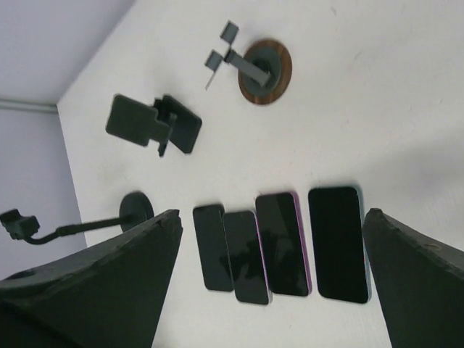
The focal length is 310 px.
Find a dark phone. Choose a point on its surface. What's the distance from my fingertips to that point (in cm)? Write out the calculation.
Where the fingertips would meet: at (274, 214), depth ≈ 14.9 cm
Dark phone: at (245, 255), depth ≈ 49.4 cm
Ahead = object depth - fingertip depth = 49.4 - 14.9 = 34.5 cm
Right of the fingertips ≈ -4.8 cm
Down from the fingertips ≈ 10.7 cm
Straight-line distance = sqrt(ahead^2 + right^2 + down^2) = sqrt(34.5^2 + (-4.8)^2 + 10.7^2) = 36.4 cm
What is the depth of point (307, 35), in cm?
41.4
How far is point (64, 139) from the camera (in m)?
0.896
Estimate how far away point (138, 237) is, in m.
0.105
